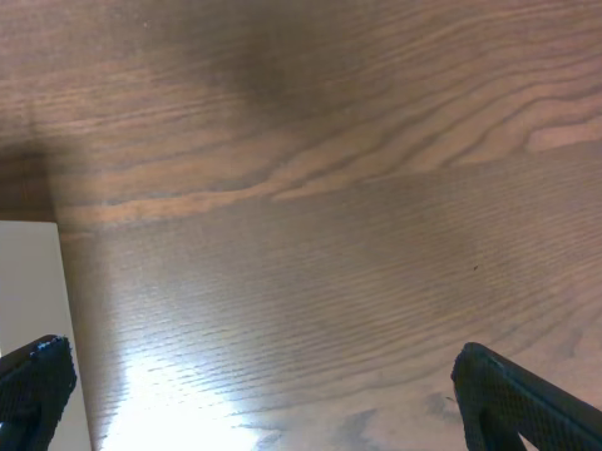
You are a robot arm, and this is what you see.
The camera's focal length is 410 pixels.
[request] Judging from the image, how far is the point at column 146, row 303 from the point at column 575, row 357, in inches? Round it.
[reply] 14 inches
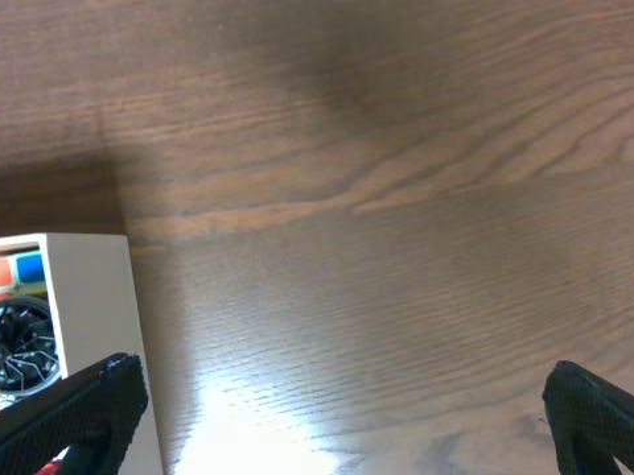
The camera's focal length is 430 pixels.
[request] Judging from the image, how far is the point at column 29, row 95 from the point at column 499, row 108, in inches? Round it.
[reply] 14 inches
